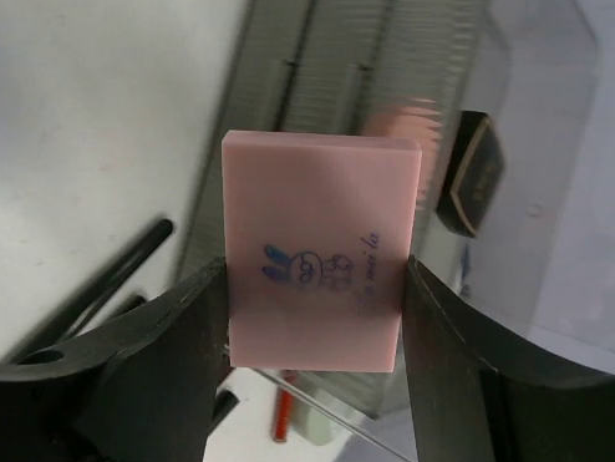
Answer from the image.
Query: Is the distance from the camera to the small black compact at pixel (473, 172) smaller than the distance from the camera to the spot at pixel (364, 202)? Write 1 for yes and 0 for no.
Result: 0
Query: I'd like the distance from the camera to the flat pink square at pixel (318, 250). (Unit: mm) A rough figure will do.
Result: 136
Query: Is the red pencil at pixel (283, 411) or is the spot at pixel (390, 29) the farther one from the camera?
Result: red pencil at pixel (283, 411)
Query: Along the viewing direction, how far away is the spot at pixel (103, 329)? (Unit: mm) A rough figure will do.
Result: 92
Query: Give me the depth of the spot at pixel (96, 92). (Unit: mm) A rough figure will do.
Result: 248
